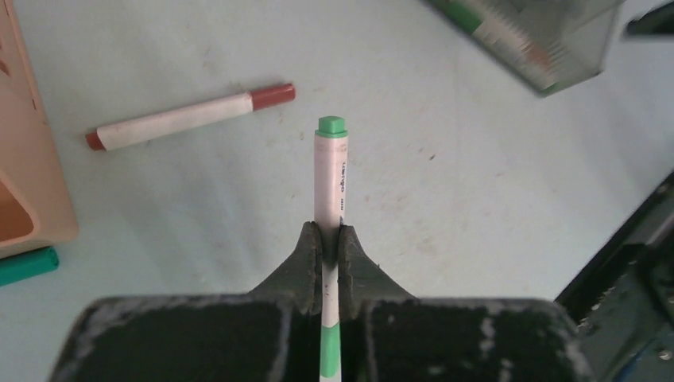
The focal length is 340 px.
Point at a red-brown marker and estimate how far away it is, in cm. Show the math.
Position in the image: (122, 134)
Edge pixels: (87, 142), (295, 93)
Span in the image = sqrt((295 - 87)^2 + (142 - 93)^2) = 214 px
Physical span ≈ 12.2 cm
Distance from the camera = focal length * physical span / span in the image = 340 * 12.2 / 214 = 19.4 cm
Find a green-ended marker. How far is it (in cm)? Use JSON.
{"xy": [331, 137], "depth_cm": 12.4}
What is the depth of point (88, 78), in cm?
19.6
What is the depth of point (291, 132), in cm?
23.1
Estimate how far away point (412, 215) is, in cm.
25.2
